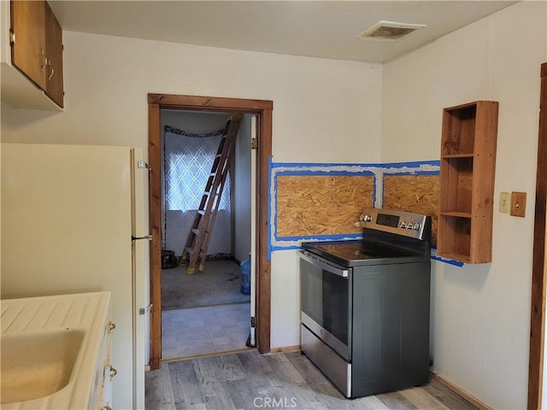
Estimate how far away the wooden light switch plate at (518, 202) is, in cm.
216.2
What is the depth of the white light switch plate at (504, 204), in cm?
225.2
